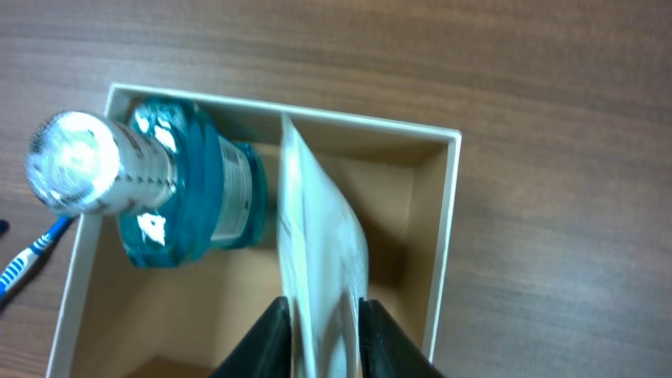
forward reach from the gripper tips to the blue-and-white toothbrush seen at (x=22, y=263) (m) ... 0.14
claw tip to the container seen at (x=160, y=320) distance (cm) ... 23
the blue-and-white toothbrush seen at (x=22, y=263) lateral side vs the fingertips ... left
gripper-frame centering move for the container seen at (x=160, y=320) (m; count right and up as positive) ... [-0.14, -0.14]
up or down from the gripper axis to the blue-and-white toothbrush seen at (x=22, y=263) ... down
